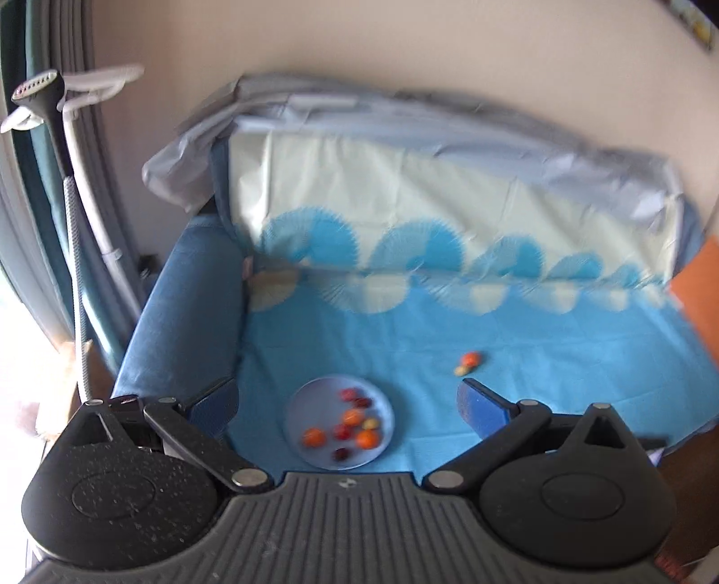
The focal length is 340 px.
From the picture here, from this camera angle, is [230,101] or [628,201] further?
[628,201]

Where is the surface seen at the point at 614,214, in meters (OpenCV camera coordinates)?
(0.880, -0.284, 0.829)

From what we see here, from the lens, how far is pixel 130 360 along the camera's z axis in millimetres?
472

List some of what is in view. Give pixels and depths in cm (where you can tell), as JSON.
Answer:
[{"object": "orange fruit", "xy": [469, 358], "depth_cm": 72.6}, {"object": "dark blue armrest", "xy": [179, 314], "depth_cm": 56.5}, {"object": "pole", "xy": [72, 148]}, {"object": "pale blue plate", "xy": [305, 395], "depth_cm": 63.5}, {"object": "orange cushion", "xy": [696, 279]}]

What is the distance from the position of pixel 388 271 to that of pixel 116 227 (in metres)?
0.886

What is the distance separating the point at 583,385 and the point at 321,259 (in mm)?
777

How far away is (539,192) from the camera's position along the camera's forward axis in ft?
2.644

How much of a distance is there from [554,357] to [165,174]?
108.2 cm

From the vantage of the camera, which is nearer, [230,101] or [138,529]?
[138,529]

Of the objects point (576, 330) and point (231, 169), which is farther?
point (576, 330)

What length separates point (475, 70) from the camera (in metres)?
0.719

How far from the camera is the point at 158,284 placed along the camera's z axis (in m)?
0.617

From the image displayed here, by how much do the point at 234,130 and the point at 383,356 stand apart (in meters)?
0.625

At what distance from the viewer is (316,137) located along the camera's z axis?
702 mm

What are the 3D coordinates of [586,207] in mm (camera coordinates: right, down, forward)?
(747, -293, 835)

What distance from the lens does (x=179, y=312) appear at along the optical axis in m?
0.567

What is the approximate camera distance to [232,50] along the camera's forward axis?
646mm

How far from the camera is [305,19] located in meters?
0.614
